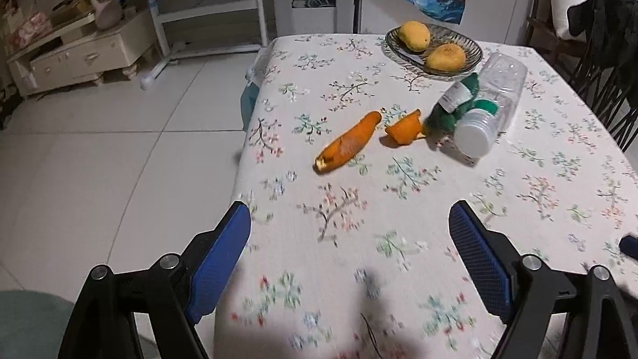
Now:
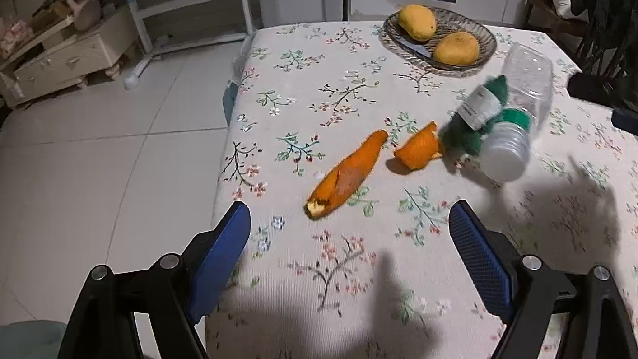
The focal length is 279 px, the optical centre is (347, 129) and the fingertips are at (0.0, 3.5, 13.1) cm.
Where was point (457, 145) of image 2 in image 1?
[437, 128]
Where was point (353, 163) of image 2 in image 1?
[352, 133]
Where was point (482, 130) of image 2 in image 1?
[456, 113]
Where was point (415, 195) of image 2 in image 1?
[401, 162]
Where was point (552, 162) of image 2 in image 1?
[524, 149]
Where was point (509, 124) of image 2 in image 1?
[480, 110]
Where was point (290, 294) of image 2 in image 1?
[297, 227]
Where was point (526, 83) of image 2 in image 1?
[499, 82]
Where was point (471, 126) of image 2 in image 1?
[446, 109]
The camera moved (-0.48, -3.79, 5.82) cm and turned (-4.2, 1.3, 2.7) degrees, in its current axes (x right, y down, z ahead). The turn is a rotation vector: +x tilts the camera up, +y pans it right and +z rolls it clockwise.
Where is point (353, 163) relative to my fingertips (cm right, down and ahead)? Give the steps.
Same point in image 1: (352, 133)
Lens distortion: small
Corrected for the turn = (352, 133) rotated by (4.2, -1.3, -2.7) degrees = (345, 112)
Shift in y = 112 − 163 = -51 px
Pixels from centre = 112 − 129 = -17 px
Depth = (focal length × move down − pixels from centre × move ahead) ÷ shift = (279 × (-3.79) − (-17) × 5.82) ÷ (-51) = (-1057.41 − (-98.94)) ÷ (-51) = -958.47 ÷ (-51) = 18.8 cm
Right of the camera = (x − centre x) × depth ÷ focal length = (353 − 347) × 18.8 ÷ 279 = 0.4 cm
Down from the camera = (y − centre y) × depth ÷ focal length = (163 − 129) × 18.8 ÷ 279 = 2.3 cm
From the fingertips = (right, down, depth) − fingertips = (0.4, 2.3, 18.8) − (0.0, 3.5, 13.1) = (0.4, -1.2, 5.7) cm
If I closed now, would that point be between the fingertips? no
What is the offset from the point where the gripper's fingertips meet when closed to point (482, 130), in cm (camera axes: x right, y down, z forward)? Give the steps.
Same point in image 1: (456, 113)
Lens distortion: small
Corrected for the turn = (456, 113) rotated by (4.2, -1.3, -2.7) degrees = (448, 88)
Shift in y = 88 − 130 = -42 px
Pixels from centre = 88 − 129 = -41 px
Depth = (focal length × move down − pixels from centre × move ahead) ÷ shift = (279 × (-3.79) − (-41) × 5.82) ÷ (-42) = (-1057.41 − (-238.62)) ÷ (-42) = -818.79 ÷ (-42) = 19.5 cm
Right of the camera ≈ 10.3 cm
Down from the camera ≈ 0.1 cm
From the fingertips = (right, down, depth) − fingertips = (10.3, 0.1, 19.5) − (0.0, 3.5, 13.1) = (10.3, -3.4, 6.4) cm
If I closed now, would that point be between the fingertips? no
